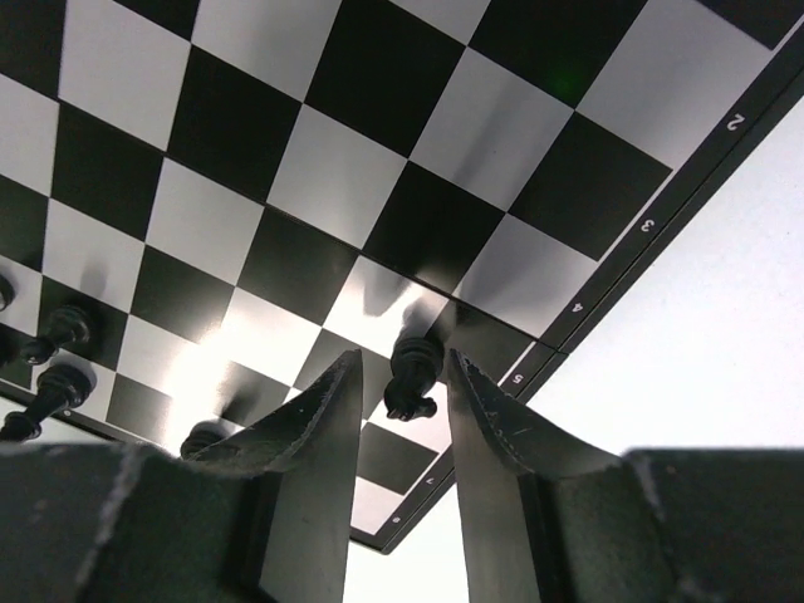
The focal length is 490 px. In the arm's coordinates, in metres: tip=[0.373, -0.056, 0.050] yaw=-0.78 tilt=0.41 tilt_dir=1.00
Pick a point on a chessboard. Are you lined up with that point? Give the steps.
Chessboard: at (278, 185)
Spot straight below the gripper: (408, 333)
Offset right in the image ~ -0.037 m
Offset up in the image ~ 0.049 m
Image right, in the arm's axes = (cos(yaw), sin(yaw)) = (cos(-0.78), sin(-0.78)) = (0.711, -0.703)
Image up, in the arm's axes = (-sin(yaw), cos(yaw)) = (0.703, 0.711)
Move = offset right * image right + offset up * image up = -0.037 * (0.711, -0.703) + 0.049 * (0.703, 0.711) = (0.008, 0.061) m
New position = tip + move = (0.373, -0.056) + (0.008, 0.061) = (0.381, 0.005) m
Length of the move = sqrt(0.008**2 + 0.061**2) = 0.062 m
Lined up (within 0.02 m)? 0.062 >= 0.02, so no
